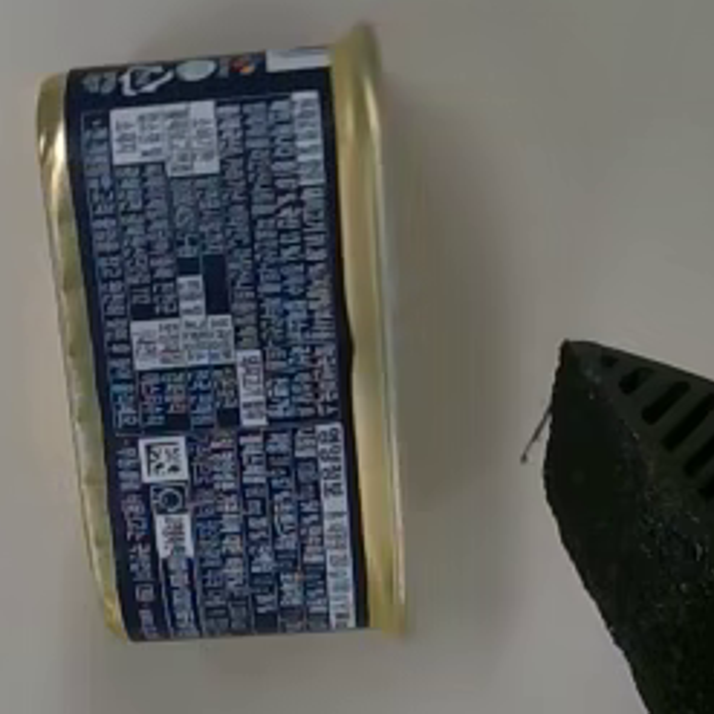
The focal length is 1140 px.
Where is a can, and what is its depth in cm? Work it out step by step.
Location: (215, 186)
Opposite edges: (205, 59), (239, 633)
Apparent size = √((239 - 205)² + (633 - 59)²) = 575 px
Physical size ≈ 8.9 cm
Distance = focal length · physical size / apparent size = 1140 · 8.9 / 575 = 17.6 cm
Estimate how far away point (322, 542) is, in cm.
17.5
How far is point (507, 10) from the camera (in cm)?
21.3
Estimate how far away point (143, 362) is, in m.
0.170
